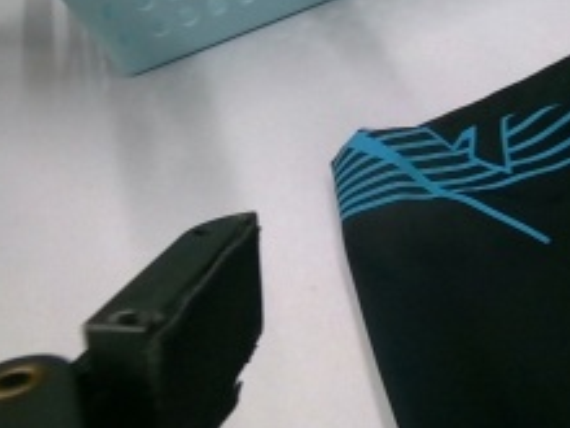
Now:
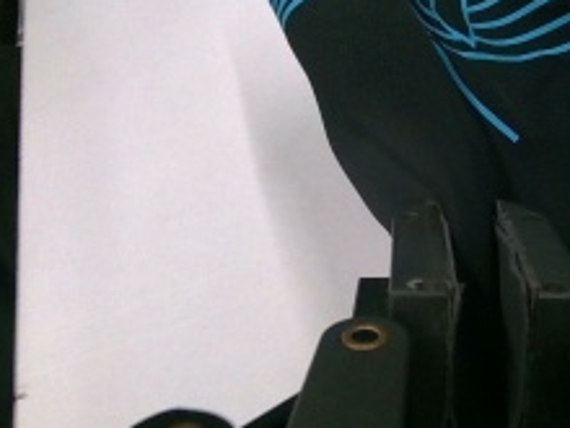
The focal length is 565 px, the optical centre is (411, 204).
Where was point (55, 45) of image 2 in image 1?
out of view
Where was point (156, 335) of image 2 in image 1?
out of view
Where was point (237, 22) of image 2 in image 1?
[55, 273]
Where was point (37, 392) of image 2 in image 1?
out of view
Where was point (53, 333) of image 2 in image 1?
out of view
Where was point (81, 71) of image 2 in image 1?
out of view
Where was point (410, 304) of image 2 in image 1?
on the gripper
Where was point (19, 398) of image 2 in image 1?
out of view
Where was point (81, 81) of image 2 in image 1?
out of view
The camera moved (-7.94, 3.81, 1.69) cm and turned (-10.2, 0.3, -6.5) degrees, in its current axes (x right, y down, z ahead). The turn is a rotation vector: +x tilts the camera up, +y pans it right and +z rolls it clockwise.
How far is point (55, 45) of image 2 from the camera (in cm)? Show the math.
Same point in image 1: out of view, so can't triangulate
Depth by eye ≈ 20.9 cm
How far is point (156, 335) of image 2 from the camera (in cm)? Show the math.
Same point in image 1: out of view, so can't triangulate
Depth by eye ≈ 15.4 cm
